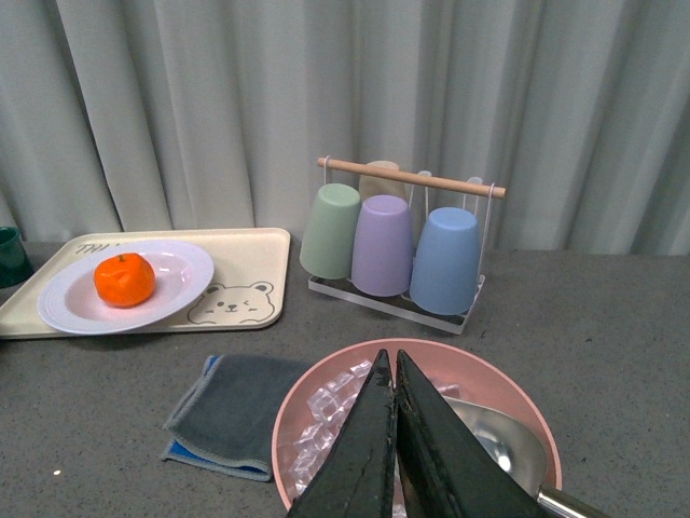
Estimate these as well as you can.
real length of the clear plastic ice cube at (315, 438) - 3.1 centimetres.
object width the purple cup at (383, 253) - 6.9 centimetres.
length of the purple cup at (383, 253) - 12.2 centimetres.
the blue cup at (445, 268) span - 12.4 centimetres.
